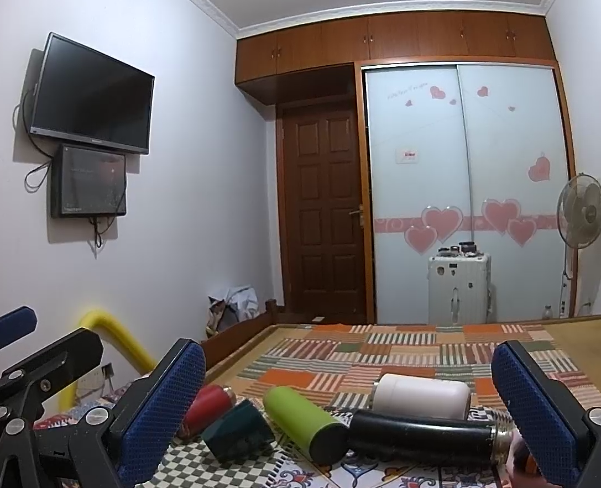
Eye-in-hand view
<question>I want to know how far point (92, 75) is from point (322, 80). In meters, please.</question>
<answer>1.894 m</answer>
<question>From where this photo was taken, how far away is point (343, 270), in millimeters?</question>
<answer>3043 mm</answer>
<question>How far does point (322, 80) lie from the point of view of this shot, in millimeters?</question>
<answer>2592 mm</answer>
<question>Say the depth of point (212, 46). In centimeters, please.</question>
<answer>222.1 cm</answer>
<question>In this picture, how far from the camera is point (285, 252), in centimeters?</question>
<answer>322.7 cm</answer>
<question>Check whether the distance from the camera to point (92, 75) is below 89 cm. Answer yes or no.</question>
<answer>no</answer>
